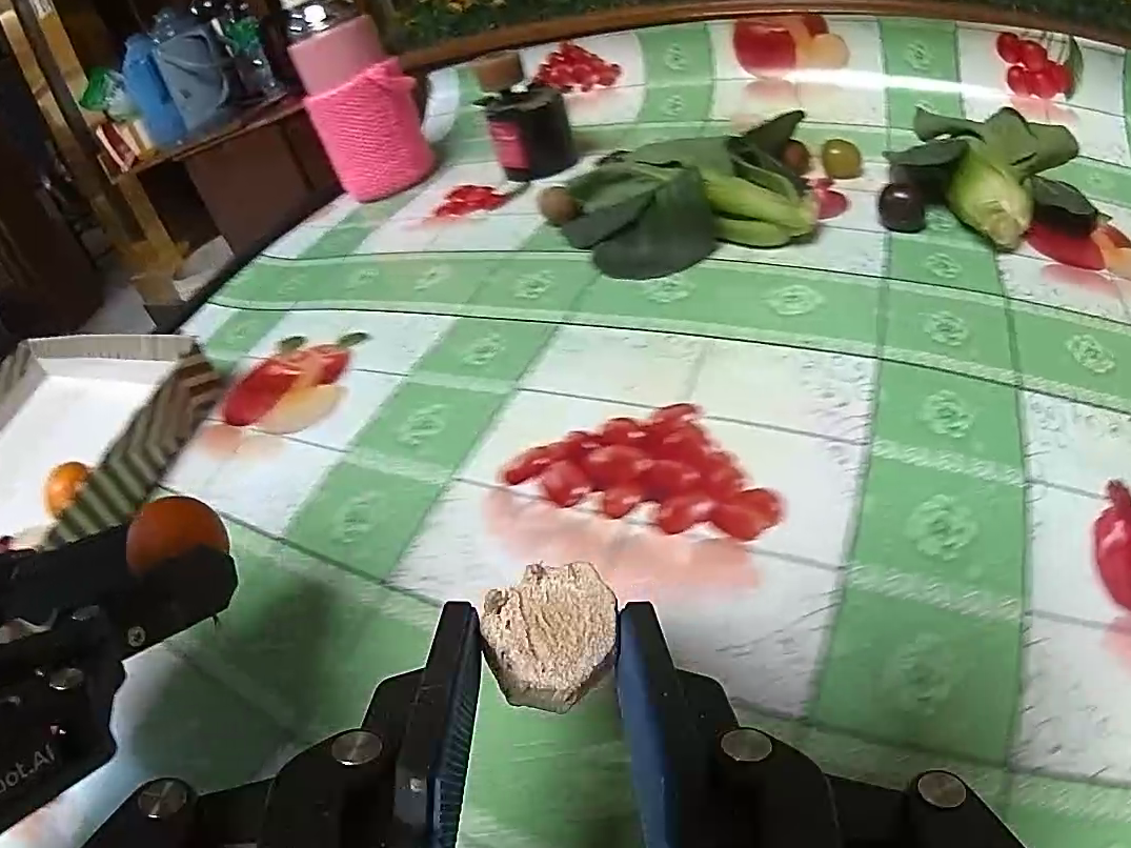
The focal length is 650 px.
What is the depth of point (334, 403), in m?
0.293
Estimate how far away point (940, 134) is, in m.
0.277
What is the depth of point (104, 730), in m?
0.094
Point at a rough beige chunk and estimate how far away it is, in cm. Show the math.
Position in the image: (549, 649)
Endpoints: (541, 564), (562, 713)
Size in pixels = √((562 − 541)² + (713 − 564)²) = 150 px
Physical size ≈ 2.8 cm
Distance from the camera = focal length × physical size ÷ size in pixels = 650 × 2.8 ÷ 150 = 12.1 cm
